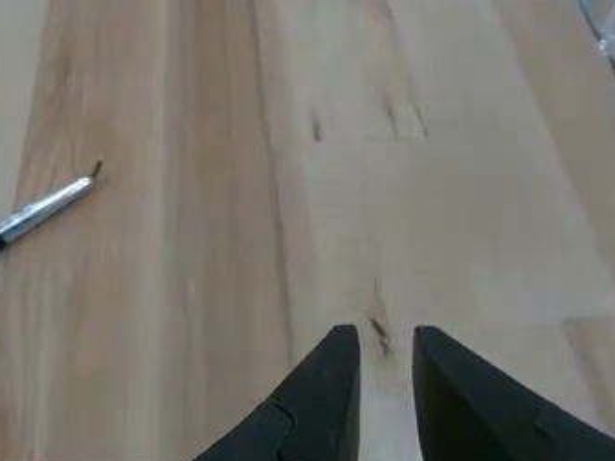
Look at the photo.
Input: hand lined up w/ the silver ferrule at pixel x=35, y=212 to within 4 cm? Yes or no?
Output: No.
